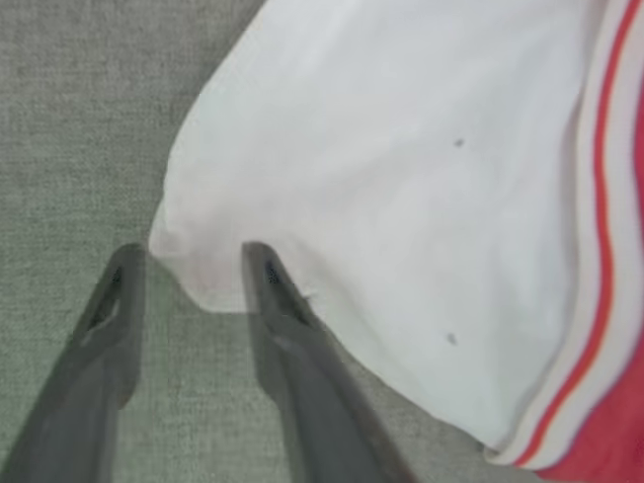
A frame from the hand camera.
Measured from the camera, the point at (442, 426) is 152 mm away.
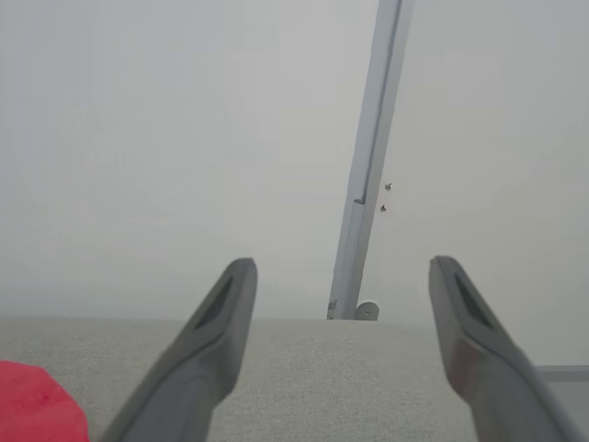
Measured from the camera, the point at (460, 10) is 588 mm away.
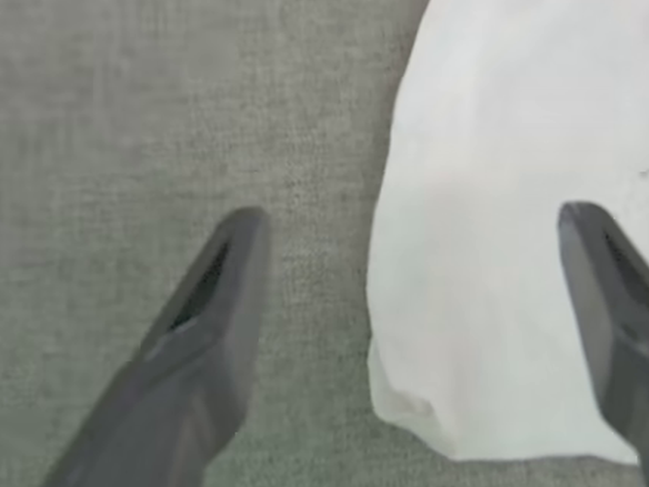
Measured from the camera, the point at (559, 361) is 152 mm away.
